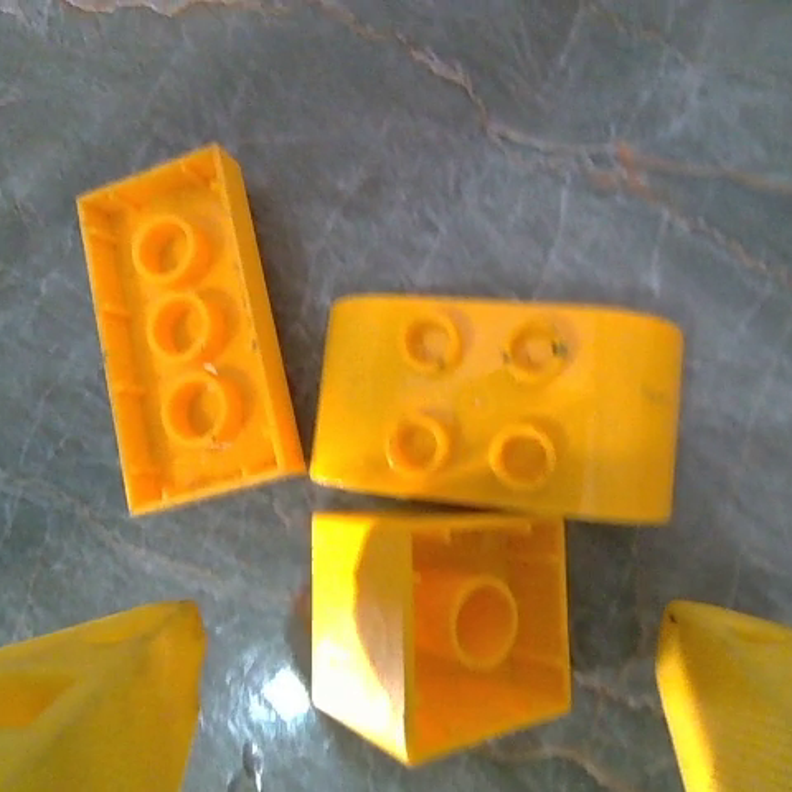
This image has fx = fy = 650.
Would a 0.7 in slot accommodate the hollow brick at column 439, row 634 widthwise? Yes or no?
no

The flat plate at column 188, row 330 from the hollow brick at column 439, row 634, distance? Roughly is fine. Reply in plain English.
Straight-line distance, the flat plate at column 188, row 330 to the hollow brick at column 439, row 634: 3 in.

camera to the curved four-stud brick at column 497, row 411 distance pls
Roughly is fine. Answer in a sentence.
The depth at the curved four-stud brick at column 497, row 411 is 4 in.

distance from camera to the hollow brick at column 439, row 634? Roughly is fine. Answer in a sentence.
The range from the camera to the hollow brick at column 439, row 634 is 4 in.

